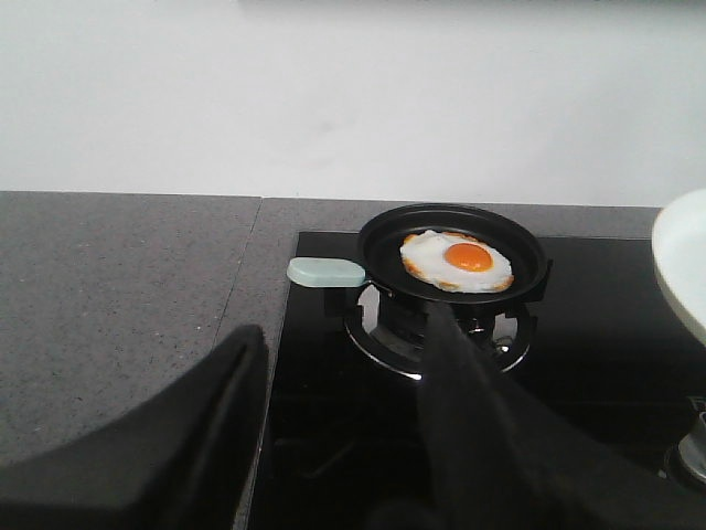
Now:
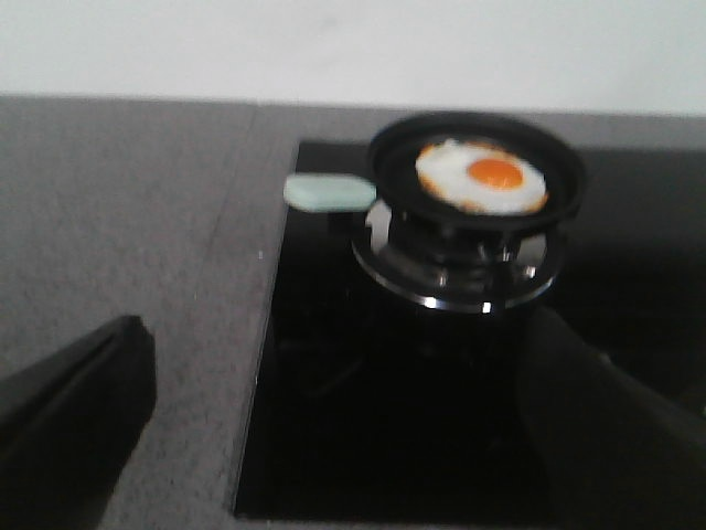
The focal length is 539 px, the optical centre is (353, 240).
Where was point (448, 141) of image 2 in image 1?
[428, 231]
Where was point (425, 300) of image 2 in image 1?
[410, 375]
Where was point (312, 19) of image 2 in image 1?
[309, 128]
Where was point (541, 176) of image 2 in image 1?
[507, 260]
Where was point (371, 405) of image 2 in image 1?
[364, 467]
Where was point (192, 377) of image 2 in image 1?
hidden
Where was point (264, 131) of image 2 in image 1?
[266, 224]
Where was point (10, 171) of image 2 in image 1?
[38, 263]
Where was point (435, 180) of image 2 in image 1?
[416, 264]
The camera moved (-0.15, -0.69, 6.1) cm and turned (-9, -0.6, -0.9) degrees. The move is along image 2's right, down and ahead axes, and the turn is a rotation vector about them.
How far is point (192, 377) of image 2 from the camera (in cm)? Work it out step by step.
In image 1: hidden, so can't triangulate
Estimated depth ≈ 36.3 cm
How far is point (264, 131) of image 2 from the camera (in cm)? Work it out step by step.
In image 1: (266, 224)
Lens distortion: small
With the camera's turn undone = (266, 224) rotated by (9, 0.6, 0.9) degrees = (271, 137)
Parallax in x = 271 - 264 = 7 px, too small to triangulate
Estimated depth ≈ 61.6 cm
